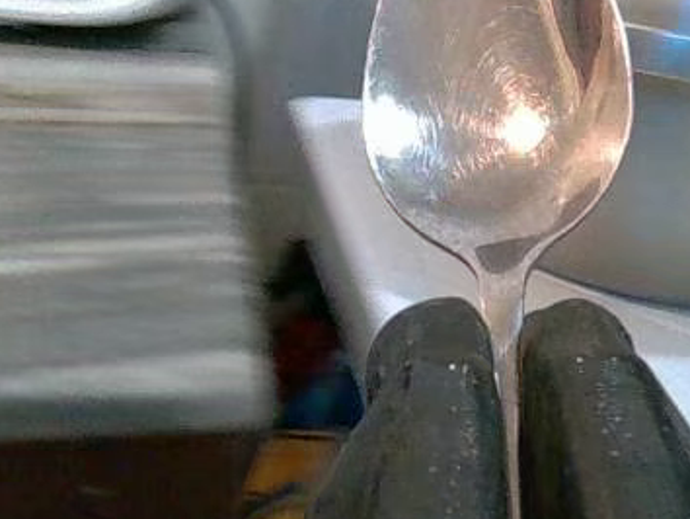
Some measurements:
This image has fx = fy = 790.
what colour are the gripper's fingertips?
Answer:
they're black or very dark grey.
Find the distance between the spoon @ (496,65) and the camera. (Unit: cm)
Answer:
12.2 centimetres.
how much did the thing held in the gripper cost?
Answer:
i can't tell what it cost from a photo.
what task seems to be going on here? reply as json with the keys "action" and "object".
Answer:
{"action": "holding or moving", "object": "spoon"}
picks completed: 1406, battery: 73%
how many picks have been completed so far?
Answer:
1406 picks
